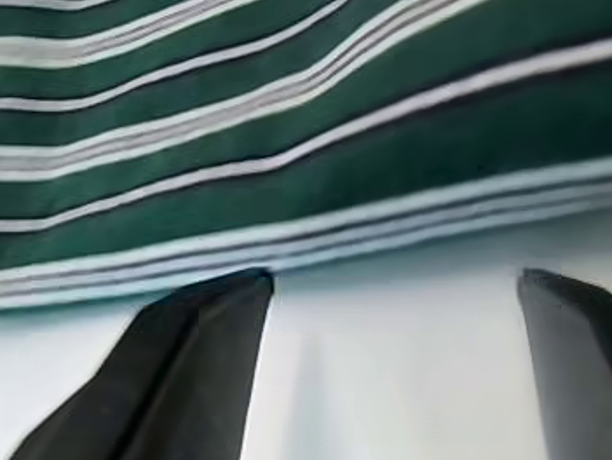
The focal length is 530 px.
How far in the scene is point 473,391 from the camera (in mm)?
106

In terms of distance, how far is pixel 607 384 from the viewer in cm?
6.0

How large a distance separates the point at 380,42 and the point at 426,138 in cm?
2.8

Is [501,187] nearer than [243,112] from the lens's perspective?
Yes

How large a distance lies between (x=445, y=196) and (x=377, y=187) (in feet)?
0.050

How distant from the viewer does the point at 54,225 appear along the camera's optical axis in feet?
0.569

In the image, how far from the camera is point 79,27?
198 mm

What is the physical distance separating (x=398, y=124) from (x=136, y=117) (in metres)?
0.097

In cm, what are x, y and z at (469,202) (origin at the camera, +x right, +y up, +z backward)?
(3.3, 0.5, -10.4)

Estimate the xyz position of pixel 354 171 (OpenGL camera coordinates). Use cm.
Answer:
(1.1, 1.3, -11.6)

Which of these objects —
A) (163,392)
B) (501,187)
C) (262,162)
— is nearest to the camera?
(163,392)

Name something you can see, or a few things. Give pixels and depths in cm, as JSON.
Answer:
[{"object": "T-shirt", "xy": [299, 37], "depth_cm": 14.4}]

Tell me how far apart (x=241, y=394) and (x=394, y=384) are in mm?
40

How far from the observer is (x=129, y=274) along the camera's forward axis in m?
0.151

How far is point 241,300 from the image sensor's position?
0.086 m

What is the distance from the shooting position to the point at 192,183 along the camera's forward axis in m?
0.150

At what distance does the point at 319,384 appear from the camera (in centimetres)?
12.3
